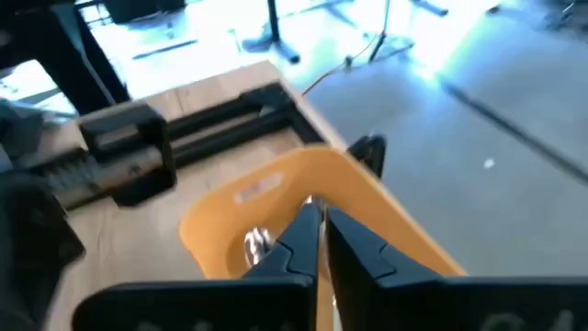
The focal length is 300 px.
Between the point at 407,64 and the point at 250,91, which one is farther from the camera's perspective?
the point at 407,64

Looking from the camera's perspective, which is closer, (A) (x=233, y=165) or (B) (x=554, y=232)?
(A) (x=233, y=165)

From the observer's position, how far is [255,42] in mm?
1901

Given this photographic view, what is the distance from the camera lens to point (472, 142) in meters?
1.351

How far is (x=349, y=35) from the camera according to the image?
2042mm

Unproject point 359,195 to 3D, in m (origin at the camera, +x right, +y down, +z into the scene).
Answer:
(0.048, 0.024, 0.238)

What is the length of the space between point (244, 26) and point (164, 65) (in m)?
0.619

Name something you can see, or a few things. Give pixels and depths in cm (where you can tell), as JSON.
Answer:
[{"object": "thin pale strip", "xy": [311, 202]}, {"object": "shiny bowl", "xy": [254, 243], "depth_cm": 23.9}]

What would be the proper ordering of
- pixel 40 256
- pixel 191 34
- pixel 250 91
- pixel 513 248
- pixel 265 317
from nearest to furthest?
pixel 265 317
pixel 40 256
pixel 250 91
pixel 513 248
pixel 191 34

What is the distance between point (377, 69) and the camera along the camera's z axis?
1762mm

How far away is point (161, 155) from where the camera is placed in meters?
0.169

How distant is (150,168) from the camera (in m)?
0.169

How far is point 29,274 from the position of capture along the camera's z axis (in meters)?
0.118

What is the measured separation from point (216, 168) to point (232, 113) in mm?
74

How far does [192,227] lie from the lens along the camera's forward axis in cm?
21.1

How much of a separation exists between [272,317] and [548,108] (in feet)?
6.461

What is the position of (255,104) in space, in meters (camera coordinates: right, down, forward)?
(-0.052, -0.074, 0.359)

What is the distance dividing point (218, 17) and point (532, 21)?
2.221 meters
